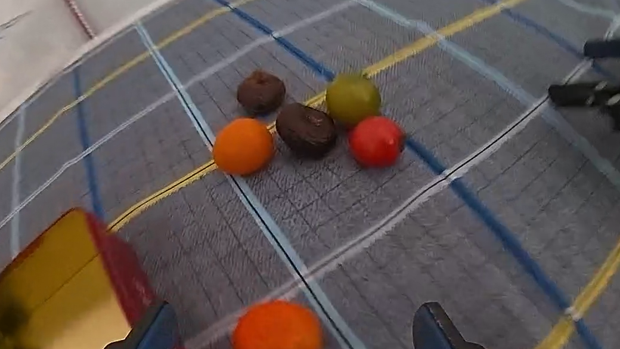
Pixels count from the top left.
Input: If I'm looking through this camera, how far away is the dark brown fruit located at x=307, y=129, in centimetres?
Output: It's roughly 21.7 centimetres from the lens.
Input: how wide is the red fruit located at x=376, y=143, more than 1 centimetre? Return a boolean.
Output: True
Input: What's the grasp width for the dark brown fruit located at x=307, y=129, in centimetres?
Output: 3.8 centimetres wide.
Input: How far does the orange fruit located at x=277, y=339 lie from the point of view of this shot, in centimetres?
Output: It's about 15.0 centimetres away.
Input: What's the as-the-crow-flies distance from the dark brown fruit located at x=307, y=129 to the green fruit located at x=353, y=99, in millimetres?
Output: They're about 34 millimetres apart.
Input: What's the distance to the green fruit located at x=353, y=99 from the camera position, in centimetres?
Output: Looks like 21.7 centimetres.
